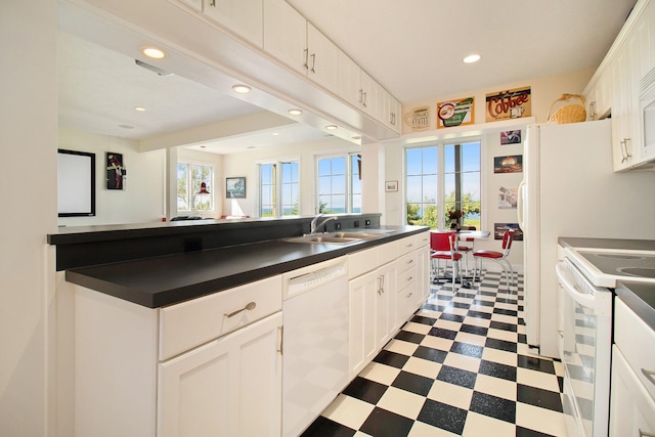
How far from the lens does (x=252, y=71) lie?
2.02 m

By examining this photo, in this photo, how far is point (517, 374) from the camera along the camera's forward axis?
2025mm

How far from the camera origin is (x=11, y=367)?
1.02m

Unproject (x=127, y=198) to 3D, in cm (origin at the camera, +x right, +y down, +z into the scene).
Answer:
(-425, -44, 641)

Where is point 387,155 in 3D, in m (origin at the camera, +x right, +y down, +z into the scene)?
(1.23, -1.30, 6.19)

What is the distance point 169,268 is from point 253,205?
6951mm

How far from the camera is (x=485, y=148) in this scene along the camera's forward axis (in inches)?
205

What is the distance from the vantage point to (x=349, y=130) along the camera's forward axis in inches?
139

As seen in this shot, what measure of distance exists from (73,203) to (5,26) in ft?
19.3

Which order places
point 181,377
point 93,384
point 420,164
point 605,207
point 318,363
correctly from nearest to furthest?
1. point 181,377
2. point 93,384
3. point 318,363
4. point 605,207
5. point 420,164

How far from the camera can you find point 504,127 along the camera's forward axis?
350cm

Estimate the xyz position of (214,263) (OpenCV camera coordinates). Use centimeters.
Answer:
(-48, 19, 128)

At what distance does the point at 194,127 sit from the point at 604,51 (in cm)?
559

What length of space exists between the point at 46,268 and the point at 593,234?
10.4 feet

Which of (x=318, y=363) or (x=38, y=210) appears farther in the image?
(x=318, y=363)

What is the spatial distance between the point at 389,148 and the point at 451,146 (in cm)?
118

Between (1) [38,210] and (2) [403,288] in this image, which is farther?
(2) [403,288]

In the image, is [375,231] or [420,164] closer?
[375,231]

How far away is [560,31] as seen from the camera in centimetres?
245

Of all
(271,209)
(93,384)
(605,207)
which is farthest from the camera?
(271,209)

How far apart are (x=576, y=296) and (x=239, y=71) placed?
7.35 ft

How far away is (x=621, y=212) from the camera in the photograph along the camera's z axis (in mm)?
2164

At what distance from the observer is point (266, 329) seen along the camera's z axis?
117 cm
